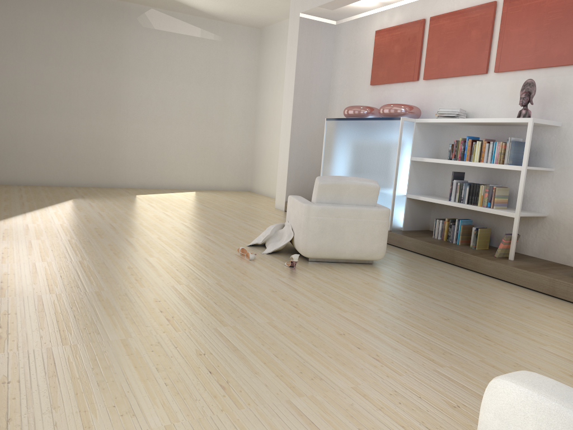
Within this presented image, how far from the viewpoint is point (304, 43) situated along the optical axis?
26.7 ft

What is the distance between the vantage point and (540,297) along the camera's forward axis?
14.0 ft

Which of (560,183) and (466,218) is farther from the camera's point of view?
(466,218)

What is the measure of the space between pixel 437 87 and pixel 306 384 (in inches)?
199

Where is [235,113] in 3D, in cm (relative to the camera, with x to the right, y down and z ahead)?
(-113, -223, 1095)

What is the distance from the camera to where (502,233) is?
555cm

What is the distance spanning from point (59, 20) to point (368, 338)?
8708mm

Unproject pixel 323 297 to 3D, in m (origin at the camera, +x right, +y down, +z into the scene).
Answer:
(0.28, 0.63, 3.76)

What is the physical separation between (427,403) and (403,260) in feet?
10.3

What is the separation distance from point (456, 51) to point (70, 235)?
4951 millimetres

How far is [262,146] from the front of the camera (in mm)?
10822

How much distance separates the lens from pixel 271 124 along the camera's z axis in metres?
10.4

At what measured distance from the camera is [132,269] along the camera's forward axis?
13.5 feet

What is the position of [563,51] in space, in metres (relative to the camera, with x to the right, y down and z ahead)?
(2.74, -1.61, 4.90)

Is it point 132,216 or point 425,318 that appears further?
point 132,216

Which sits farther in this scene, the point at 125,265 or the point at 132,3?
the point at 132,3

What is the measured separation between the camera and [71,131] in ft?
30.9

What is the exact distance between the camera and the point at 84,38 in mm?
9265

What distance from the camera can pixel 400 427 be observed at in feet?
6.76

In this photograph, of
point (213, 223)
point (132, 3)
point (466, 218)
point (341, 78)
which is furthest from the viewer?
point (132, 3)

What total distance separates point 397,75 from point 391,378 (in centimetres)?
537

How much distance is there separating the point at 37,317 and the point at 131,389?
108 centimetres

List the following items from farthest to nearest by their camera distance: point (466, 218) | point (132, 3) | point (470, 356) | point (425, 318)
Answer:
point (132, 3)
point (466, 218)
point (425, 318)
point (470, 356)
